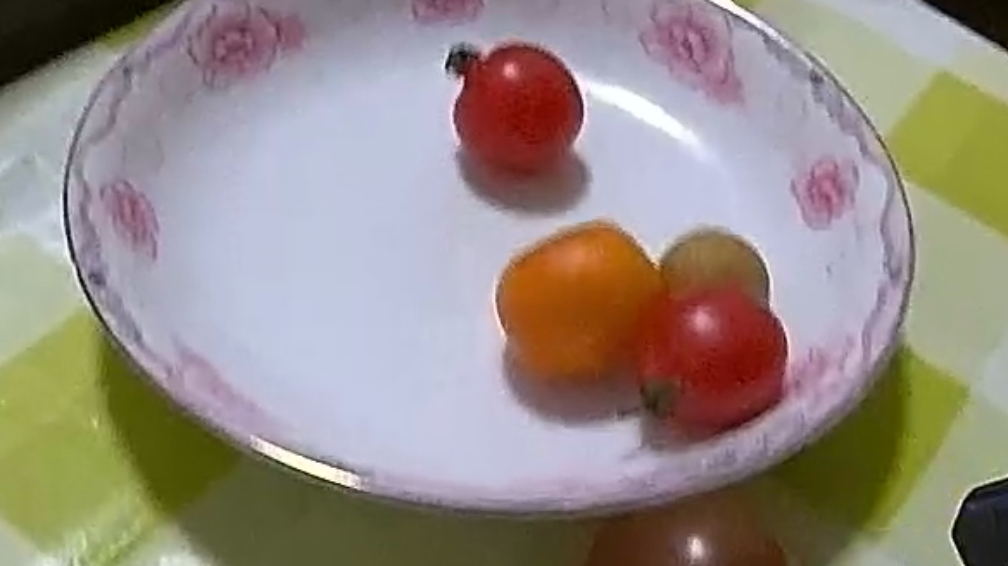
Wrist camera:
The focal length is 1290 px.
the small round red tomato at (518, 106) width (real): 1.2 in
